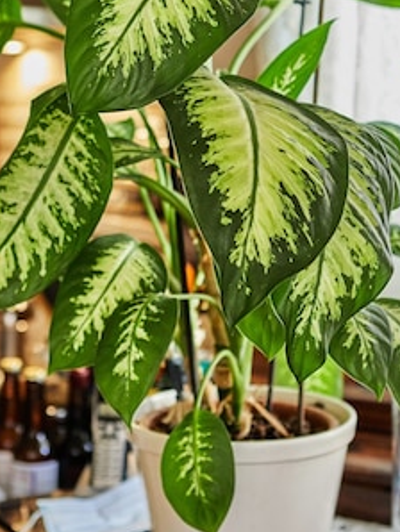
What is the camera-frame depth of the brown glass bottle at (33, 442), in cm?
200.6
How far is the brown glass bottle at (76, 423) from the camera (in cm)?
207.6
